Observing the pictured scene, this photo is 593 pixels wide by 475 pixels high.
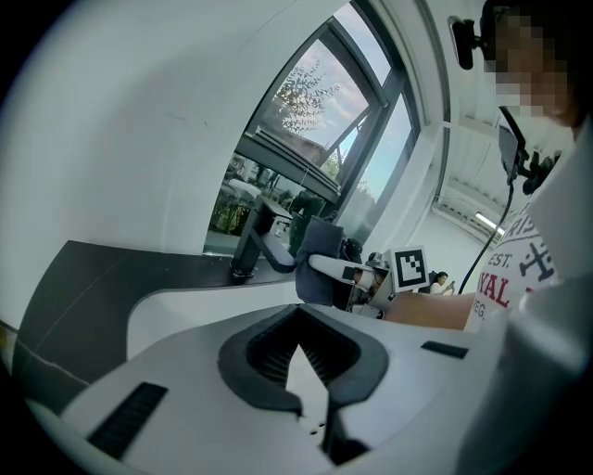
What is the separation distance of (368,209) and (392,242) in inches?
22.54

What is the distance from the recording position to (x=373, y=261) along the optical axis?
0.720 feet

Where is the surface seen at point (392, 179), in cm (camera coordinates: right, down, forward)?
(114.3, -68.7, 140.9)

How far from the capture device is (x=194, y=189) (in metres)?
0.240

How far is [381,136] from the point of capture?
2.628 ft

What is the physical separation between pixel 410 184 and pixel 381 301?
5.792ft

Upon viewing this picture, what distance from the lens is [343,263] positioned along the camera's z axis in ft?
0.684

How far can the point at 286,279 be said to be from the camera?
0.389 m

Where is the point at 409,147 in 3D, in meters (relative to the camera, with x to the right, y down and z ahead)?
(1.339, -1.072, 1.223)

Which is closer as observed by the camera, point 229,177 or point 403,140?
point 229,177

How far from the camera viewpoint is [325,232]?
230 mm

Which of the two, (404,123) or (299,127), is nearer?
(299,127)

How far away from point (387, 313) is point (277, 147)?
66.7 centimetres

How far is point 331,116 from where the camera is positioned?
65.5 centimetres

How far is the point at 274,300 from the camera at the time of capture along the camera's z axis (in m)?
0.323

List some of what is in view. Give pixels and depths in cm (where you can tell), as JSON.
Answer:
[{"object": "faucet", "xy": [251, 243]}, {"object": "cloth", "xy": [318, 286], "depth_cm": 22.5}]

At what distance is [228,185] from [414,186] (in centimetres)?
181.3

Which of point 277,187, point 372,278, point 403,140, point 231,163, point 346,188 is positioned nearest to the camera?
point 372,278
